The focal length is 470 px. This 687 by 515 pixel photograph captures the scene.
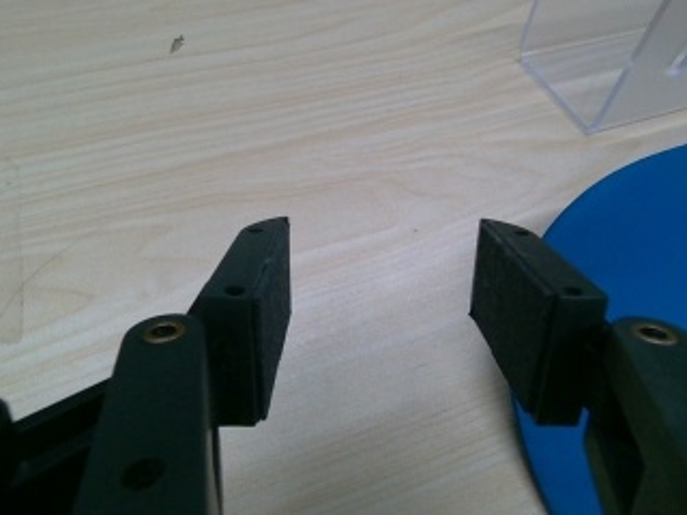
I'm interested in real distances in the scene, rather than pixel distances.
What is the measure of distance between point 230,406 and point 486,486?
88 millimetres

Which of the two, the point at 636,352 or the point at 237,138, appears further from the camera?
the point at 237,138

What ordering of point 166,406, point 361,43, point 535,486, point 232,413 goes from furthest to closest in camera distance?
point 361,43 → point 535,486 → point 232,413 → point 166,406

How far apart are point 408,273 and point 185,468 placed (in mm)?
131

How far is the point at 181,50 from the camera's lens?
0.25 metres

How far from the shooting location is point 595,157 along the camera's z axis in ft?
0.68

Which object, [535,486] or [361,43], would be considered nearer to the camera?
[535,486]

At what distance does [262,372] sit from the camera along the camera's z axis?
82 millimetres

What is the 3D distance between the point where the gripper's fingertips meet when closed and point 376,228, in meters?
0.08

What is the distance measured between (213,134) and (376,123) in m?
0.07

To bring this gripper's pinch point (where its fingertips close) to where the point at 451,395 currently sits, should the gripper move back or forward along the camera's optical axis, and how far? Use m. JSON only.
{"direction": "forward", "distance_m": 0.040}

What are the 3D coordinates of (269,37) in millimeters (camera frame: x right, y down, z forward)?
(-41, -121, 256)

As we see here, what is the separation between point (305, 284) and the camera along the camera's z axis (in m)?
0.17

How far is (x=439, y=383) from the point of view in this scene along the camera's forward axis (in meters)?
0.15

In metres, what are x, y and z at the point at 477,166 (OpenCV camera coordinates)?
(0.059, -0.040, 0.204)

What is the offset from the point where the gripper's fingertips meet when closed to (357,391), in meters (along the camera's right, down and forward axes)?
(-0.003, 0.047, 0.041)

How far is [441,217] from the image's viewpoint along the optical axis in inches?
7.38

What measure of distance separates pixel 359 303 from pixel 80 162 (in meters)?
0.14

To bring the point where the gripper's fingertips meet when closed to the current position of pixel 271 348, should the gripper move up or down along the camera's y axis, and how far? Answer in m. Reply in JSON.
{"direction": "down", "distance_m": 0.022}

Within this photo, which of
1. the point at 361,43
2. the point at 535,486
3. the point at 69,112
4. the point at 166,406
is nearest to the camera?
the point at 166,406

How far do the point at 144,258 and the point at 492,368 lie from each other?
130mm

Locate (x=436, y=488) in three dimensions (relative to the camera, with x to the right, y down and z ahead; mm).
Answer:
(27, 66, 133)

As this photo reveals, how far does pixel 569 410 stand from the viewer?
0.08 meters

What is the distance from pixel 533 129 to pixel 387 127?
0.227ft

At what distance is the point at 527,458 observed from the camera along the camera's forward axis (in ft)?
0.44

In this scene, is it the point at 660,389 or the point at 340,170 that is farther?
the point at 340,170

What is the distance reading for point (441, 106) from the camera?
226 mm
